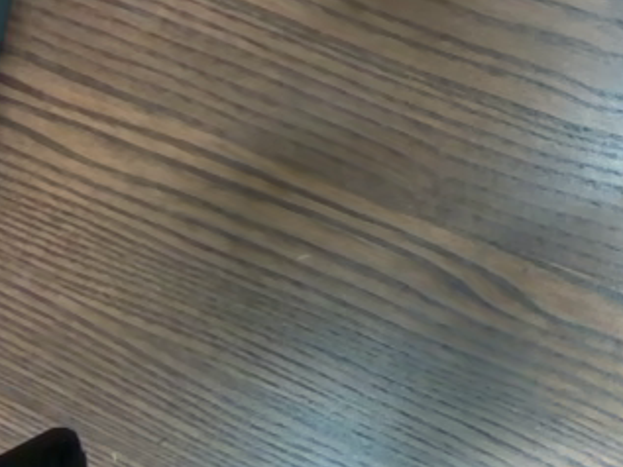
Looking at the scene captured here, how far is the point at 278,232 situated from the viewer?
202 millimetres

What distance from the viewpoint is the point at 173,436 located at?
0.23m

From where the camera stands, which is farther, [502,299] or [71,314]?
[71,314]

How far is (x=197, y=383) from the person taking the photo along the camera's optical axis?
0.22 metres

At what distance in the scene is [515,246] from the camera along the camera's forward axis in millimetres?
180

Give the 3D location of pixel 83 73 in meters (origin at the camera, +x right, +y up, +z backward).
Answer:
(-0.070, 0.050, -0.212)

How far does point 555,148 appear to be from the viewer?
17.2 centimetres

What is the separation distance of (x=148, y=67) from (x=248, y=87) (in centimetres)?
3.3

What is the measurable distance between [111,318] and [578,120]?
0.16m

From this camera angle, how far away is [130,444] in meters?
0.23

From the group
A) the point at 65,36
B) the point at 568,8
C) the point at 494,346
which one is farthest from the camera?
the point at 65,36

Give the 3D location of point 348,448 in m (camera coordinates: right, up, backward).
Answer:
(0.013, -0.070, -0.208)

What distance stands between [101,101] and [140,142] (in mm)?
18

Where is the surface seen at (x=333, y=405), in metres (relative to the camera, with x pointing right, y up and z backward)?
(0.008, -0.055, -0.207)

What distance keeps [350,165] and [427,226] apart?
2.9cm

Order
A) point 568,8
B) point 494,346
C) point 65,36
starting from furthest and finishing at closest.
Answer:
1. point 65,36
2. point 494,346
3. point 568,8

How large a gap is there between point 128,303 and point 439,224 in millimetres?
107

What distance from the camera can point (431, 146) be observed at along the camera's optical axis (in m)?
0.18

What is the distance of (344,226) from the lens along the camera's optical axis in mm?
195

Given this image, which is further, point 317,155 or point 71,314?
point 71,314

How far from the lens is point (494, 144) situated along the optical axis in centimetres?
17.8

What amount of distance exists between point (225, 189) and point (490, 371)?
99 millimetres

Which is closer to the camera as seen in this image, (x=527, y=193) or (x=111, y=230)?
(x=527, y=193)
